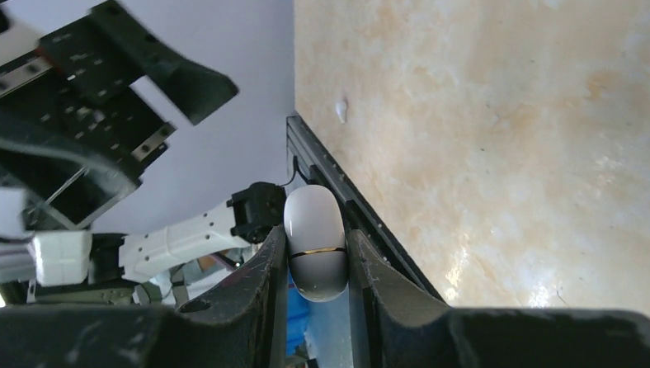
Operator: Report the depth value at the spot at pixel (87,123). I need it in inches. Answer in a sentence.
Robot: The estimated depth of the spot at pixel (87,123) from the camera is 9.4 inches.
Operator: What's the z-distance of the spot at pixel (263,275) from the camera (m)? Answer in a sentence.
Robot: Along the camera's viewing axis, the spot at pixel (263,275) is 0.093 meters out.
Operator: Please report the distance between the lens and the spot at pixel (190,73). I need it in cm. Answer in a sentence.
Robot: Seen from the camera, the spot at pixel (190,73) lies at a depth of 22.9 centimeters.
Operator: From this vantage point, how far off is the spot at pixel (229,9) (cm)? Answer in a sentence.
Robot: In camera coordinates, the spot at pixel (229,9) has a depth of 67.8 centimeters.
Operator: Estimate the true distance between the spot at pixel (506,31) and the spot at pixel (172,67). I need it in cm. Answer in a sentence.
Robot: The distance separating the spot at pixel (506,31) and the spot at pixel (172,67) is roughly 21.1 centimeters.
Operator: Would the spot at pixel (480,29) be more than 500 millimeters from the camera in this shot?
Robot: No
